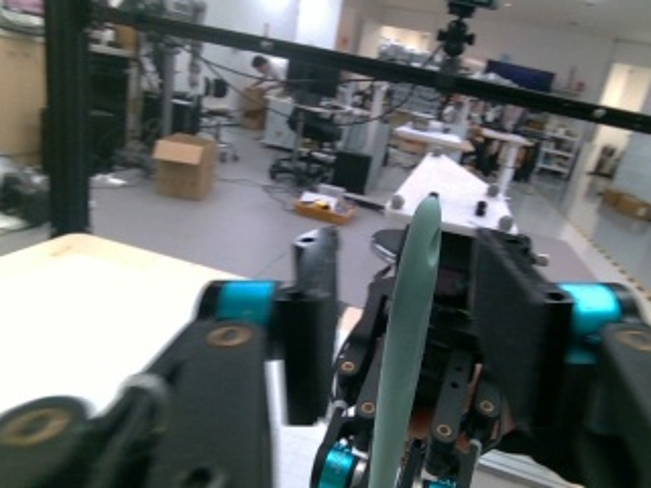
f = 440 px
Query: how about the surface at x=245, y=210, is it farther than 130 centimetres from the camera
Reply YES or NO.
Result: YES
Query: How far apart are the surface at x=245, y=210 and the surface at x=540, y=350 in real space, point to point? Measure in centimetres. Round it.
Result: Looks like 296 centimetres.
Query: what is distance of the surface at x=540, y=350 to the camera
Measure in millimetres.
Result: I'd estimate 71 millimetres.
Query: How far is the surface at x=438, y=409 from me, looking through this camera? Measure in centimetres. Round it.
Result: 17 centimetres from the camera.
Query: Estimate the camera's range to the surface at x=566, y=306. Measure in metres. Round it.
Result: I'd estimate 0.07 metres.
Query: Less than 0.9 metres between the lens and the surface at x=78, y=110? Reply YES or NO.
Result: NO
